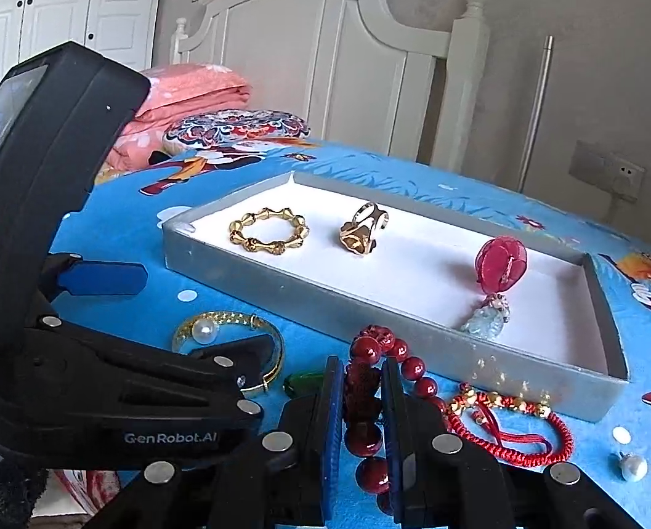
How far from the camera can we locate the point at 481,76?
0.791 metres

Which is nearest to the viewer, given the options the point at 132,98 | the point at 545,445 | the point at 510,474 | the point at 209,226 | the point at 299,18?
the point at 510,474

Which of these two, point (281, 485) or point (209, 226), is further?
point (209, 226)

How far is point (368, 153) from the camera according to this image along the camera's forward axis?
582mm

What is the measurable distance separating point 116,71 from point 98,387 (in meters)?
0.082

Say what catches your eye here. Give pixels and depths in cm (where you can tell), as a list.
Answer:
- loose pearl stud (630,466): 11.7 cm
- dark red bead necklace (369,400)
- grey tray (249,268): 21.3 cm
- red cord bracelet (507,425)

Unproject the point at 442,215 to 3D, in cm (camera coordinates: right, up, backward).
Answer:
(10.2, 4.4, -32.2)

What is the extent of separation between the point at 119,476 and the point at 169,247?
159mm

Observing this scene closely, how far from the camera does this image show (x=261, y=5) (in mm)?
1144

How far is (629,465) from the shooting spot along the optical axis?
0.119 metres

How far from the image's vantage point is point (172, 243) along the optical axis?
9.42 inches

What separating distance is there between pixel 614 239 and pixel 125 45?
2.399 meters

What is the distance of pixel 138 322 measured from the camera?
8.01 inches

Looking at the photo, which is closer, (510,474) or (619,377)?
(510,474)

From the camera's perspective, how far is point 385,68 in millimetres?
919

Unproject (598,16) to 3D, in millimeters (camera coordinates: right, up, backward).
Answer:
(588, 570, -545)

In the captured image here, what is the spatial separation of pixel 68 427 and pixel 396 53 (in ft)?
3.400

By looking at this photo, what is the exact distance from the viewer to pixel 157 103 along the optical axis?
102.8 centimetres
